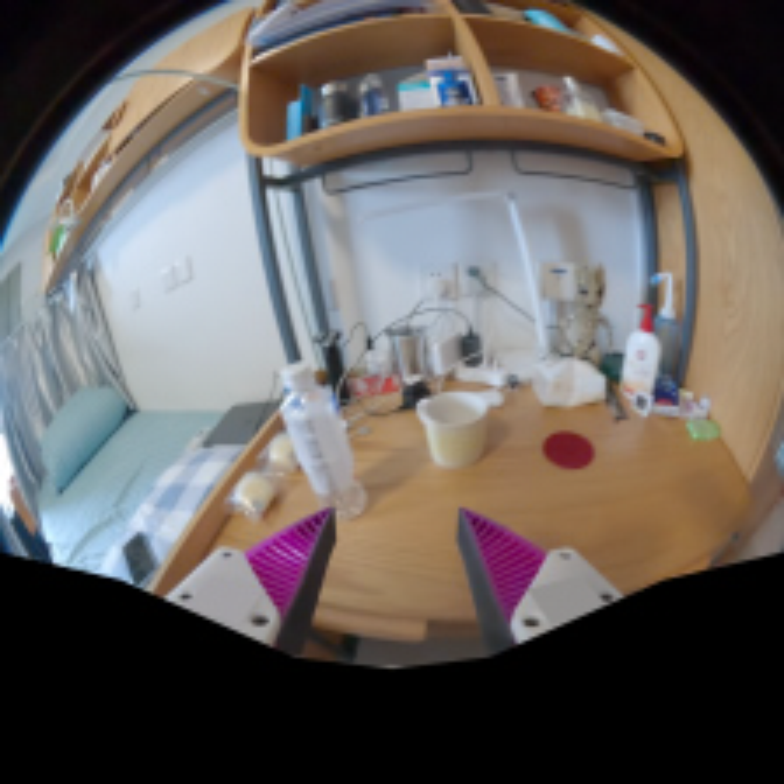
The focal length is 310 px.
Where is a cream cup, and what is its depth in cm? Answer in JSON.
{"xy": [456, 428], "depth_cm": 43.2}
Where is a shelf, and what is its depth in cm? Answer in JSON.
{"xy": [449, 134], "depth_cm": 37.2}
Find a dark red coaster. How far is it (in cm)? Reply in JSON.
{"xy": [568, 449], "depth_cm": 44.4}
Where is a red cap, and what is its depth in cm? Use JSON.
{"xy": [645, 323], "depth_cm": 45.8}
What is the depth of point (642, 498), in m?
0.31
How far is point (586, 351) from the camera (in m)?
0.53
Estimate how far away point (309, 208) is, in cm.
62.2
